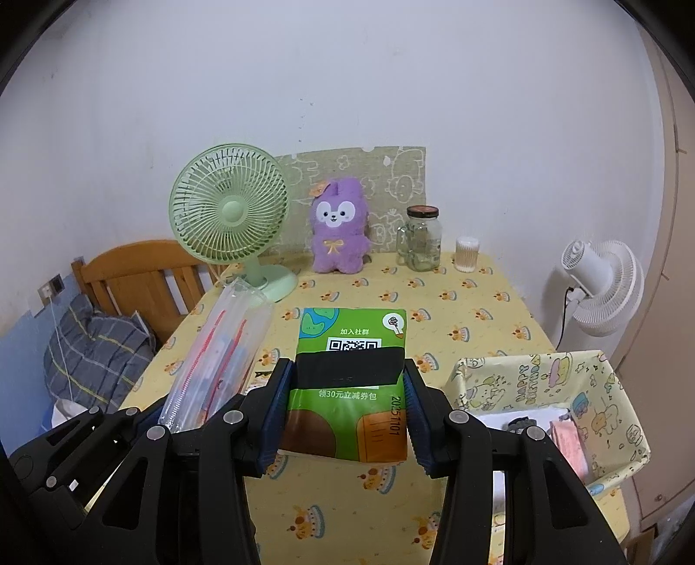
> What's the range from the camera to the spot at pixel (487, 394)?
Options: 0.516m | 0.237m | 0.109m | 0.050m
0.237m
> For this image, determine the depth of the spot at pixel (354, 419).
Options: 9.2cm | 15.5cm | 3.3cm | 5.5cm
9.2cm
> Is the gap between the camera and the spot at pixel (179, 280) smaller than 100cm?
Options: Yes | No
Yes
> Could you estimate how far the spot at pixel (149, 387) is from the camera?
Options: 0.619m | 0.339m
0.339m
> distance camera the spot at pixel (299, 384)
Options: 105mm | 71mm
105mm
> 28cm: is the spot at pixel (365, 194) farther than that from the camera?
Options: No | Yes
Yes
